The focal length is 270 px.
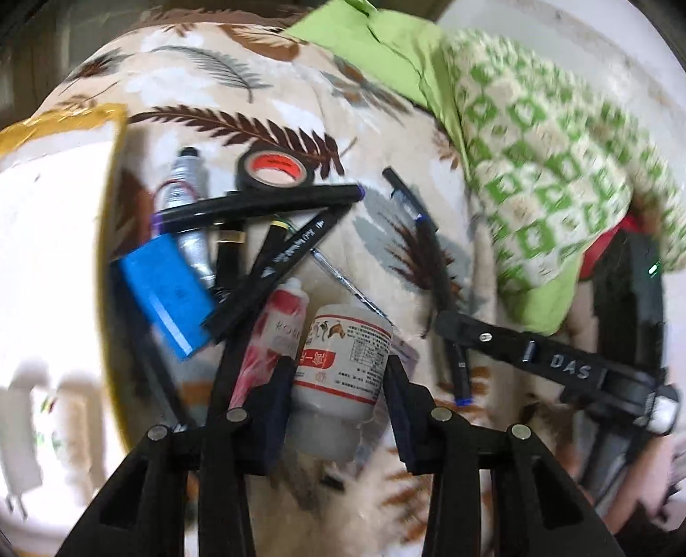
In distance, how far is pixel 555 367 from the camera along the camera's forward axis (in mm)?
91

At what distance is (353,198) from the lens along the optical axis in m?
0.20

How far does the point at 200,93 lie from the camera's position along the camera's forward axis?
0.680ft

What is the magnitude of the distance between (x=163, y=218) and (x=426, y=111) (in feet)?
1.32

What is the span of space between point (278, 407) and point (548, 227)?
0.30 m

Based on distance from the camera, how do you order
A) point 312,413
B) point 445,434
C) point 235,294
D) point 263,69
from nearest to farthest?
point 445,434 → point 312,413 → point 235,294 → point 263,69

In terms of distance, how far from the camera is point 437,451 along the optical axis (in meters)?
0.07

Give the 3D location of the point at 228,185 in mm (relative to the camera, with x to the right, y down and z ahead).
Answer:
(-85, -70, 185)

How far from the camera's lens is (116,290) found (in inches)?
4.41

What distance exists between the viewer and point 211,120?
19.9 centimetres

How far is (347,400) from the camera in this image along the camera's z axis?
92mm

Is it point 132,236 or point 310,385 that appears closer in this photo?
point 310,385

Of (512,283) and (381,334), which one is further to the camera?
(512,283)

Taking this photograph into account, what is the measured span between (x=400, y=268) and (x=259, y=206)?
0.12m

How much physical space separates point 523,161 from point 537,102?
8.2 centimetres

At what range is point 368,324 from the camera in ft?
0.35

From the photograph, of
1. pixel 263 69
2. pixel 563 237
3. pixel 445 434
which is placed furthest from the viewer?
pixel 263 69

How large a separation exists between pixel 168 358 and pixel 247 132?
0.641 feet

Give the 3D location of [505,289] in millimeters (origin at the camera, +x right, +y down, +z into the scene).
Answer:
(178, 11, 263)

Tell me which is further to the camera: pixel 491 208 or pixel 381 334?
pixel 491 208

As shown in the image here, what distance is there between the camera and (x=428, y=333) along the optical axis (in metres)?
0.21

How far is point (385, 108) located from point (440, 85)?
12.0 centimetres

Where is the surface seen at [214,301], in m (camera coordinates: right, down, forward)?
(-0.070, 0.012, 0.138)
